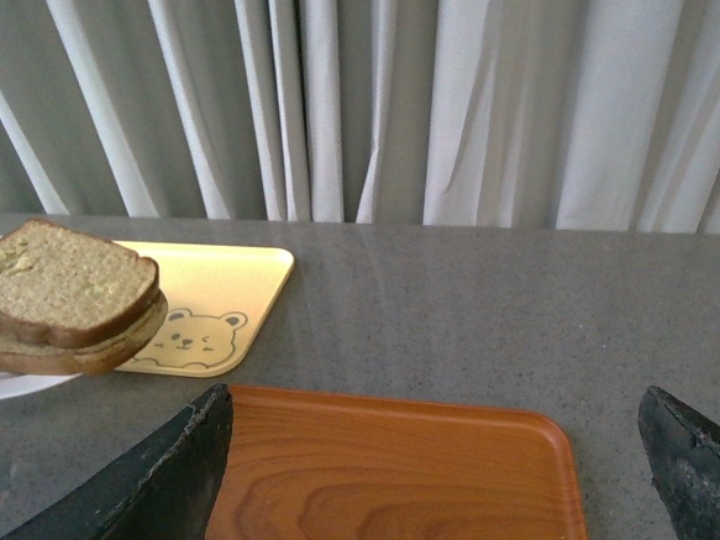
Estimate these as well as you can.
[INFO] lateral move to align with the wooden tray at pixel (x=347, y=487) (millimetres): 43 to the left
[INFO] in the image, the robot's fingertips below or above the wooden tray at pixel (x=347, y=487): above
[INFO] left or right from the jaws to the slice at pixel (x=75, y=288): left
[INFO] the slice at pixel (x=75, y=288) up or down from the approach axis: down
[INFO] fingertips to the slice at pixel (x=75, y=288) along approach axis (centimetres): 24.0
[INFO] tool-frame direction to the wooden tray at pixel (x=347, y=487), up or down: down
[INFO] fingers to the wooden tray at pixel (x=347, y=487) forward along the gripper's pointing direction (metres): 0.158
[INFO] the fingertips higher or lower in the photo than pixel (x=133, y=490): higher
